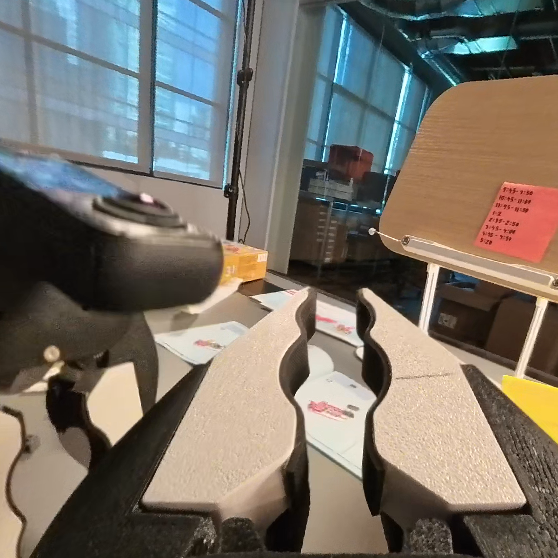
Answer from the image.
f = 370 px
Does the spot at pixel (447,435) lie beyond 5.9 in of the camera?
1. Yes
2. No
2
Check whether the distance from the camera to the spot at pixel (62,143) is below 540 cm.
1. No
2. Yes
2
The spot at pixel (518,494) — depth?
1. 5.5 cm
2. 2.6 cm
1
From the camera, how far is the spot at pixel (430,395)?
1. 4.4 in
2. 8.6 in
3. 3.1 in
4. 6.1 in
3
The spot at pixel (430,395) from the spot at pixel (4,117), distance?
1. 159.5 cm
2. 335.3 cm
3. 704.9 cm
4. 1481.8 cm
2
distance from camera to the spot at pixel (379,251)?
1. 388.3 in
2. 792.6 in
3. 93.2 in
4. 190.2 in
4
